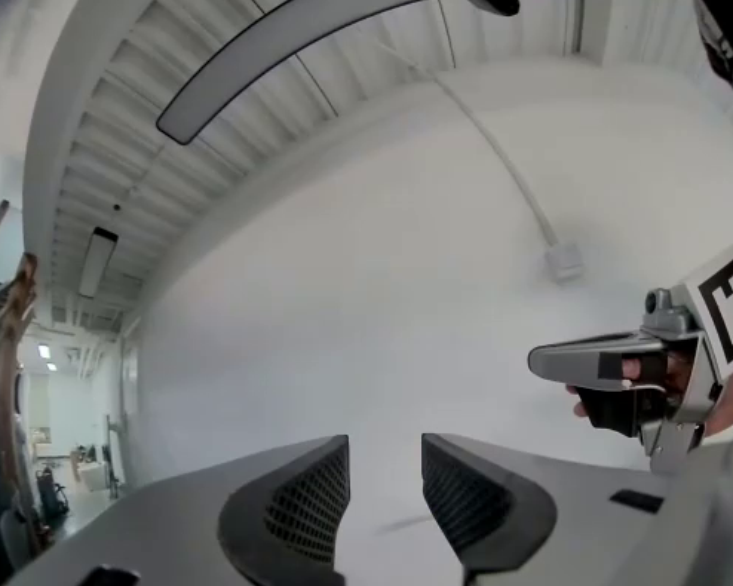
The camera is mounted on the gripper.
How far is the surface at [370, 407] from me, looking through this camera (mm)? 602 mm.
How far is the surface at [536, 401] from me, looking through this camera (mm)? 423 mm.
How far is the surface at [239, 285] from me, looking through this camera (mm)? 1046 mm.
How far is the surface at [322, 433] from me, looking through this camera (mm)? 640 mm.
